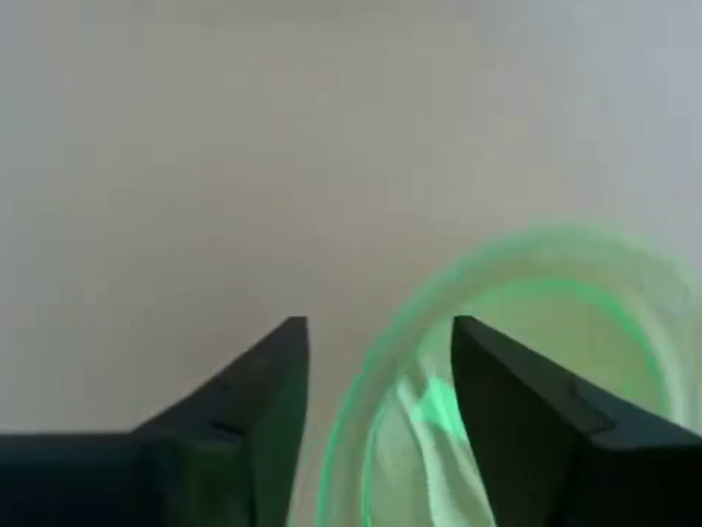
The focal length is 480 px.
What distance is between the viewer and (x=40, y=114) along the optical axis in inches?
4.45

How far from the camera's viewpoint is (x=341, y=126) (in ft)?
0.448

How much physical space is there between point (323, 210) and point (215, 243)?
0.032 metres

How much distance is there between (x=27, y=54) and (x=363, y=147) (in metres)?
0.088

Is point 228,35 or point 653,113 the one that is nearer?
point 228,35

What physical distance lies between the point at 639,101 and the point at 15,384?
0.700 feet

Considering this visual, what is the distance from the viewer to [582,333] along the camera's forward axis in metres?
0.165

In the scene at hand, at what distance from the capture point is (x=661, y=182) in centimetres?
17.6

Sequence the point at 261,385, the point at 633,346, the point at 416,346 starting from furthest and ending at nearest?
the point at 633,346 > the point at 416,346 > the point at 261,385

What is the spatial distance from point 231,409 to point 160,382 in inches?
2.71

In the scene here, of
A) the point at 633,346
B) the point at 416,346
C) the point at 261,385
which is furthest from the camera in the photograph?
the point at 633,346

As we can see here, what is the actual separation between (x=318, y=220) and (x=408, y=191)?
30mm

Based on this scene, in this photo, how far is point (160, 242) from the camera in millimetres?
122

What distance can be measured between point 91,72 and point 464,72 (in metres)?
0.106

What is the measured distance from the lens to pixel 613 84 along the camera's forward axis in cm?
16.8

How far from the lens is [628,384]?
171mm

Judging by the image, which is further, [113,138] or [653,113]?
[653,113]

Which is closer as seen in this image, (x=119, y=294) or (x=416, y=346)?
(x=119, y=294)

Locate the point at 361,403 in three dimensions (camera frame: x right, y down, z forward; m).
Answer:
(0.003, 0.041, 0.139)

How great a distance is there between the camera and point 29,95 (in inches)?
4.42

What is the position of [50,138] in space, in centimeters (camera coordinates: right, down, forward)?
(-7.4, -3.1, 11.4)

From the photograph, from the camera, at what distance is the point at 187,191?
0.124m

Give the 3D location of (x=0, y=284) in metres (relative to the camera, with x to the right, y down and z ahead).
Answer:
(-0.084, 0.005, 0.111)
